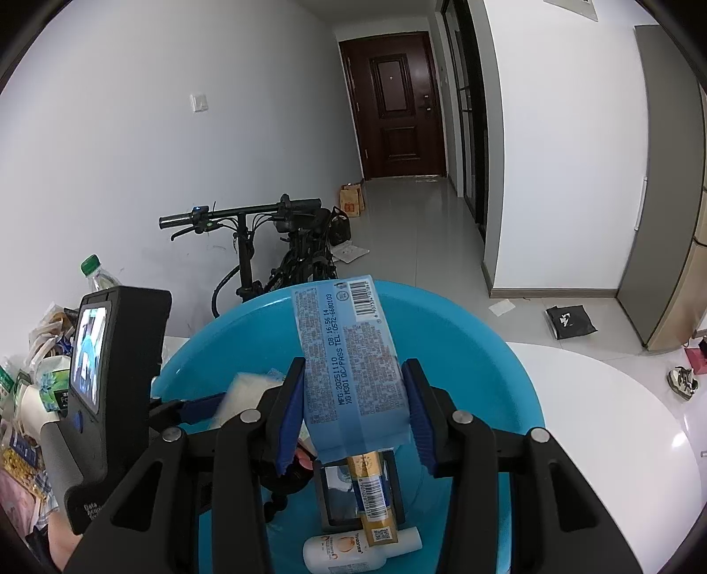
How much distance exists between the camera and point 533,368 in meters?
0.27

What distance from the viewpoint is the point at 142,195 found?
0.69m

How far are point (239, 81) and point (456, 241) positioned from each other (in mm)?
1881

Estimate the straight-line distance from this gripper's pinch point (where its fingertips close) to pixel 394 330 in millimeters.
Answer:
161

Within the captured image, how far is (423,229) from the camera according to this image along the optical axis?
7.364ft

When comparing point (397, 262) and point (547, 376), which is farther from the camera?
point (397, 262)

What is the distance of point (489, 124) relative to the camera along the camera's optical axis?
3.518 ft

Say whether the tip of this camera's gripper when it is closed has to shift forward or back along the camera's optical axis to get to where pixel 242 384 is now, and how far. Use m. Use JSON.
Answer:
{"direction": "forward", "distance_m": 0.083}

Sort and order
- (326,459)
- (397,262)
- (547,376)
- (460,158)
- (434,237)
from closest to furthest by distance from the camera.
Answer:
(326,459) < (547,376) < (397,262) < (434,237) < (460,158)

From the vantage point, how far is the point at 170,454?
0.05m

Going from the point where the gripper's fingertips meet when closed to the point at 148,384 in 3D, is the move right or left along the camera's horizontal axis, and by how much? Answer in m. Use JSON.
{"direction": "left", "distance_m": 0.089}

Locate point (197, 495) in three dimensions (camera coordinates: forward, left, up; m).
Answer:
(0.053, 0.045, -0.058)

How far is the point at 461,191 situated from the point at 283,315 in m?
3.04

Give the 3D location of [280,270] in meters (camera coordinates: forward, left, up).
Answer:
(1.095, 0.294, 0.106)

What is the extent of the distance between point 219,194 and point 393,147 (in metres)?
3.07

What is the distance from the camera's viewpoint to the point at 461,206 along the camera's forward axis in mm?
2555

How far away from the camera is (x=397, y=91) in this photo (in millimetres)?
2858

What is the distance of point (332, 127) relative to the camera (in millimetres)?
2492

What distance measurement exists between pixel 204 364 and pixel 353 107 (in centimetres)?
394.4

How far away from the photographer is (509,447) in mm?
63

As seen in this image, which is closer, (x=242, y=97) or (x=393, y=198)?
(x=242, y=97)

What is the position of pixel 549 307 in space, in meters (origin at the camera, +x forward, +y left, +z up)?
(1.262, -1.129, -0.069)

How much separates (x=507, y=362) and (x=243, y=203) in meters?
1.39

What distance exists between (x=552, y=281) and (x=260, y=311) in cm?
160.9

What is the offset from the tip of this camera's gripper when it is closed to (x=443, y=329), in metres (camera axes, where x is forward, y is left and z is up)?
(0.114, -0.085, 0.005)

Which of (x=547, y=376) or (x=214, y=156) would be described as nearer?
(x=547, y=376)

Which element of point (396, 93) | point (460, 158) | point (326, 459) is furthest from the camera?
point (396, 93)
